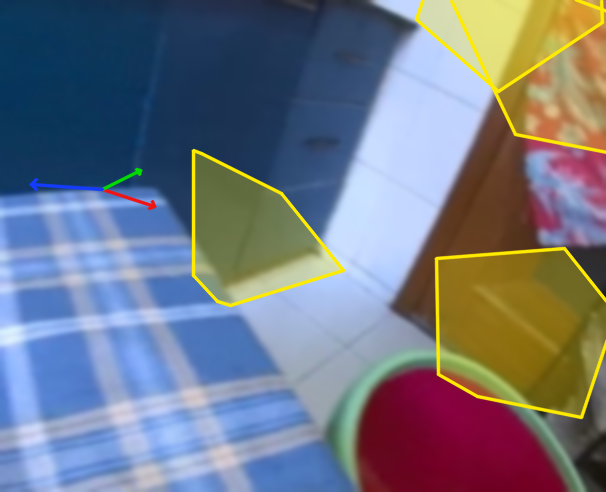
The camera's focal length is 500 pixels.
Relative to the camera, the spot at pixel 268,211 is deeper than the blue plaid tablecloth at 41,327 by 98.0 cm.
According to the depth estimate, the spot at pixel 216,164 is 97.4 cm from the camera.
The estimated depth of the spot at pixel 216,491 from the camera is 20.5 cm.
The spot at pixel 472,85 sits 120.5 cm from the camera.
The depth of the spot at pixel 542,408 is 119.1 cm.
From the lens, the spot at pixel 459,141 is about 126.6 cm away.
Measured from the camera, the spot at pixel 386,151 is 138.8 cm away.
